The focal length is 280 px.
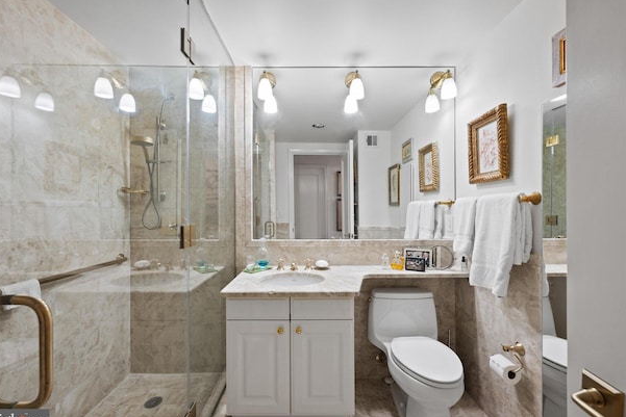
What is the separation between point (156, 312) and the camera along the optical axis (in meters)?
1.30

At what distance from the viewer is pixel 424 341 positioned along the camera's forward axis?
1692 millimetres

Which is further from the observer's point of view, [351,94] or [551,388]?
[351,94]

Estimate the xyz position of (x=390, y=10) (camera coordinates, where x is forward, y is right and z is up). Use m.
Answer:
(1.54, 0.42, 1.09)

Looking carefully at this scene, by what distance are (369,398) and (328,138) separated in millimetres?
1894

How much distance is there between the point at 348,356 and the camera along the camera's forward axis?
1506mm

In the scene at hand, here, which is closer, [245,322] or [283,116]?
[245,322]

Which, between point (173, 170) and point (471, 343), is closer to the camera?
point (173, 170)

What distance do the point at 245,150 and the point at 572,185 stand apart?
6.27ft

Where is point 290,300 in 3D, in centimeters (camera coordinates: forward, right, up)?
(153, -13, -50)

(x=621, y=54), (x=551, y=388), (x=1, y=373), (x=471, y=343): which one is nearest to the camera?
(x=621, y=54)

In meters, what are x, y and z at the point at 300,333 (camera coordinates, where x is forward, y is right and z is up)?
(1.51, -0.07, -0.68)

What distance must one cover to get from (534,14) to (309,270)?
1.86m

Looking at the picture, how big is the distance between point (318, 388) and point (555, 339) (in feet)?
3.79

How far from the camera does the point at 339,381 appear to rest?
4.94ft

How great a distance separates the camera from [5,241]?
2.59 feet

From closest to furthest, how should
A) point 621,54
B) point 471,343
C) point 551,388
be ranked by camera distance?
point 621,54, point 551,388, point 471,343

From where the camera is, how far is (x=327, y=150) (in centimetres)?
220

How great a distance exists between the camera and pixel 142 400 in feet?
3.80

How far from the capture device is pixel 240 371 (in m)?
1.50

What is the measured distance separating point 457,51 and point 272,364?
2.32 m

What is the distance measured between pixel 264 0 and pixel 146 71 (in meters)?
0.74

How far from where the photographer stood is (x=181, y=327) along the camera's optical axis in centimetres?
140
